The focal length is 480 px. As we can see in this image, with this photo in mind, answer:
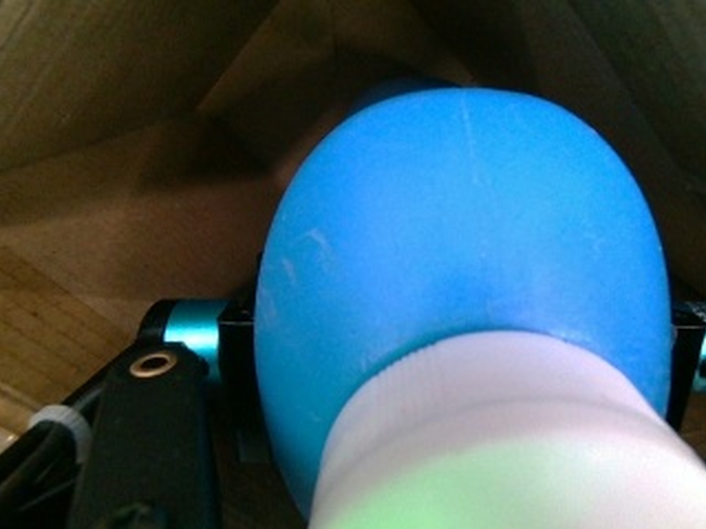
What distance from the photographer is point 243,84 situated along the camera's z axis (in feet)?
0.674

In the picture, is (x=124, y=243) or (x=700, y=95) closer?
(x=700, y=95)

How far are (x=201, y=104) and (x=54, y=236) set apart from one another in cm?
12.4

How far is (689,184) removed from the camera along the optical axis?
0.072 m

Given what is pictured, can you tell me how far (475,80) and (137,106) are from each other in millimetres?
129

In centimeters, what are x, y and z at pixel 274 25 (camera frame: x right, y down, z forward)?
(-3.1, -9.7, 19.6)

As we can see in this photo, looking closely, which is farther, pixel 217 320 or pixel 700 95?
pixel 217 320

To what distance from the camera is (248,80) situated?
204mm

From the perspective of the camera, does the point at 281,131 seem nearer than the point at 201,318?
No

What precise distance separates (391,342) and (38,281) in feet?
0.208

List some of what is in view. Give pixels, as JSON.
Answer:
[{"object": "blue bottle", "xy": [460, 254]}]

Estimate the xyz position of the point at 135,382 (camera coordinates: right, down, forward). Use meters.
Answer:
(-0.031, 0.017, 0.073)

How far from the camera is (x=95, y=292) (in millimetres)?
95

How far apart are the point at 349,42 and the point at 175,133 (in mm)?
80

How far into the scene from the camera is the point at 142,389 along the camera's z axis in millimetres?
72

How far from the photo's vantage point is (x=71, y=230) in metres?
0.100

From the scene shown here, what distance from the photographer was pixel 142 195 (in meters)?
0.129

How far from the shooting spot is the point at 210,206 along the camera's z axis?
15.9cm
